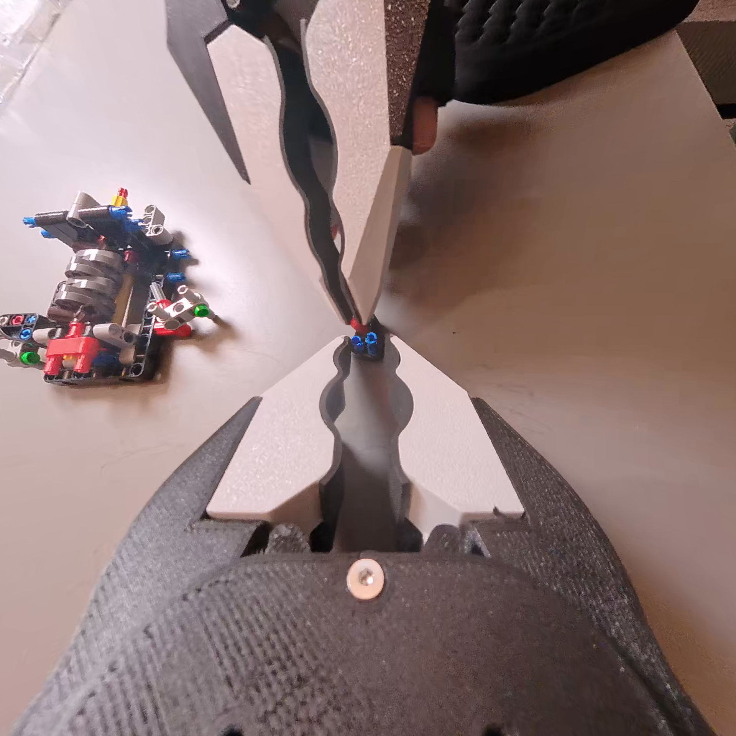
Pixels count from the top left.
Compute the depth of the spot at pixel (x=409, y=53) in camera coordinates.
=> 0.082 meters.
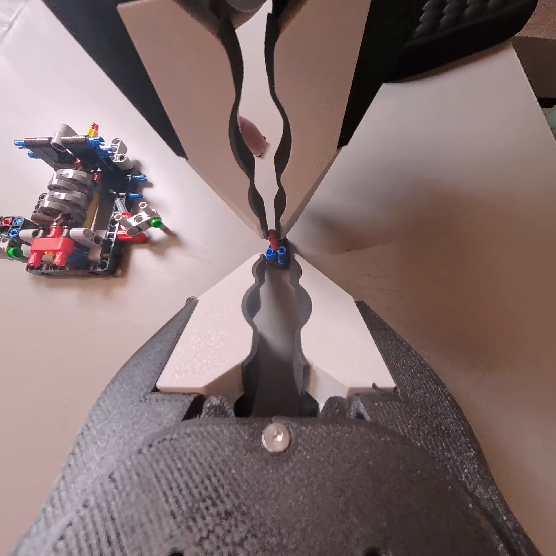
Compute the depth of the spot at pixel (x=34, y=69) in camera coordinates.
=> 0.225 meters.
